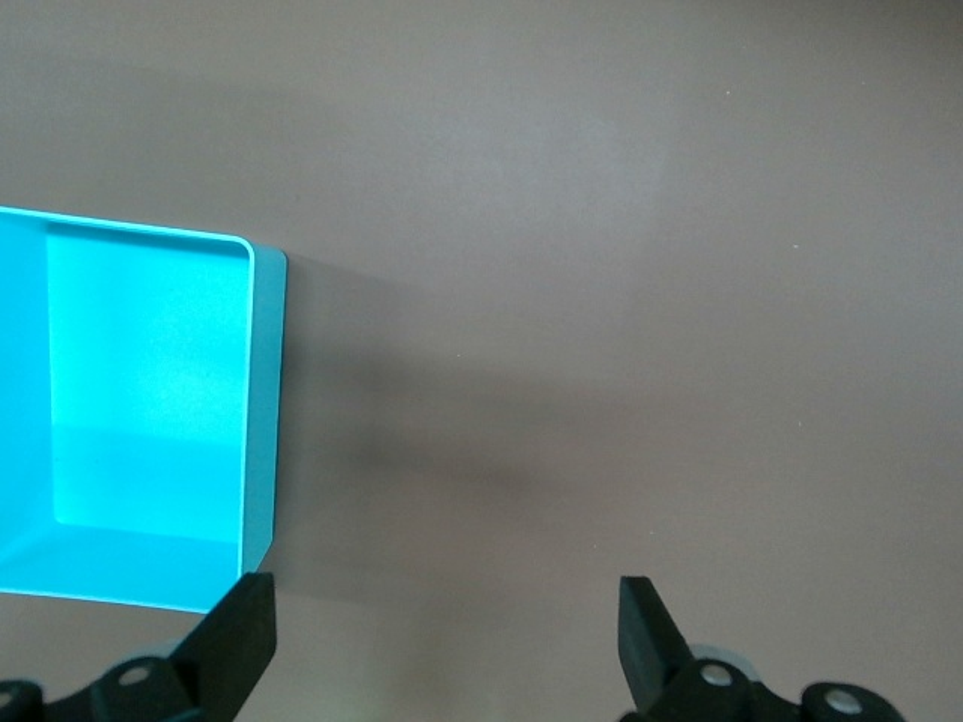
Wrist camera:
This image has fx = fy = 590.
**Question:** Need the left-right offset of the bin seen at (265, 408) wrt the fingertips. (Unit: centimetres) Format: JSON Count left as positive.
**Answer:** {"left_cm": 18.8}

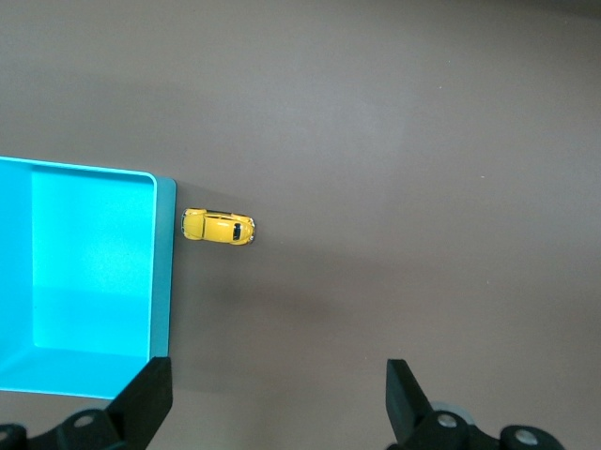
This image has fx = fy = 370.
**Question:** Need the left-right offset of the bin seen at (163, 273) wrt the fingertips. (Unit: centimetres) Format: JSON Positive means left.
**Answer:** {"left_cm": 19.6}

